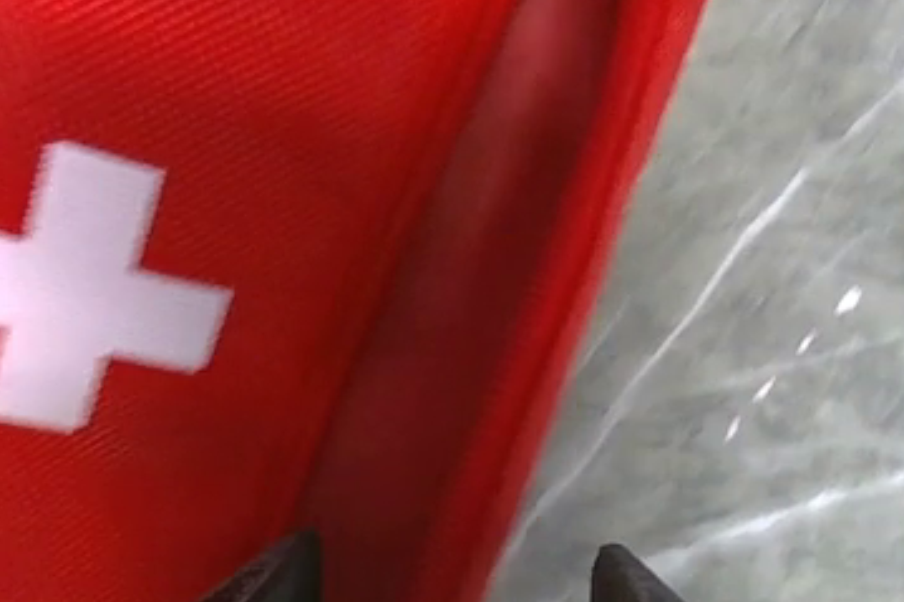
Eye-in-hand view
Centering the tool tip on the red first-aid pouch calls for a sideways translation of 1.3 inches left.
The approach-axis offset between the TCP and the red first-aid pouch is 0.5 inches.
